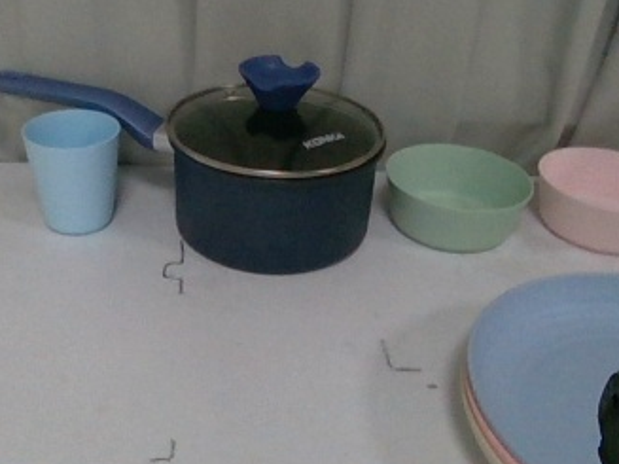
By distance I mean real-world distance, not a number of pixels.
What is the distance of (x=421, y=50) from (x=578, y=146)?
0.189 meters

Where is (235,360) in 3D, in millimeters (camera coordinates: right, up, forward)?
(-49, -84, 492)

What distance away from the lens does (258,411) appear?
1.491ft

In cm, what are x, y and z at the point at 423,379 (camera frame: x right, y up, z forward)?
(7.0, -9.3, 49.3)

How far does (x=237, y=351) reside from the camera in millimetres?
500

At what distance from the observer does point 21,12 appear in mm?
590

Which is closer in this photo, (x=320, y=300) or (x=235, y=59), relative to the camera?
(x=320, y=300)

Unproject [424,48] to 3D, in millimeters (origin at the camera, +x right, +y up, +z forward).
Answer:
(94, 153, 643)

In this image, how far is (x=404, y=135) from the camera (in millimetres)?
696

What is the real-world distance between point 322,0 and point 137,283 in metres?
0.270

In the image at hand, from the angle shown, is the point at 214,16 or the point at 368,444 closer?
the point at 368,444

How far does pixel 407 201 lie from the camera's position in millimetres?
624

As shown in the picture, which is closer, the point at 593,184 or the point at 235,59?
the point at 235,59

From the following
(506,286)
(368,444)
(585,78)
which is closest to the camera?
(368,444)

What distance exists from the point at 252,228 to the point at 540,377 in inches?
8.43

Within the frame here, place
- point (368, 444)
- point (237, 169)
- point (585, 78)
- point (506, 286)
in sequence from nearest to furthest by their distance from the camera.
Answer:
1. point (368, 444)
2. point (237, 169)
3. point (506, 286)
4. point (585, 78)

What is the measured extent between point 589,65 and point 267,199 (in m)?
0.329

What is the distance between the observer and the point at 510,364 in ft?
1.577

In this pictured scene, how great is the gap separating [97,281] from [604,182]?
0.457 meters

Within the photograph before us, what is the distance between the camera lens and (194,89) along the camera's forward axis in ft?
2.123

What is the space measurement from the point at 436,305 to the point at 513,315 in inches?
2.91

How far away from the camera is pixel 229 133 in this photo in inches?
22.16

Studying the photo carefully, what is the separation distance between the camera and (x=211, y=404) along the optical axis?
1.498ft
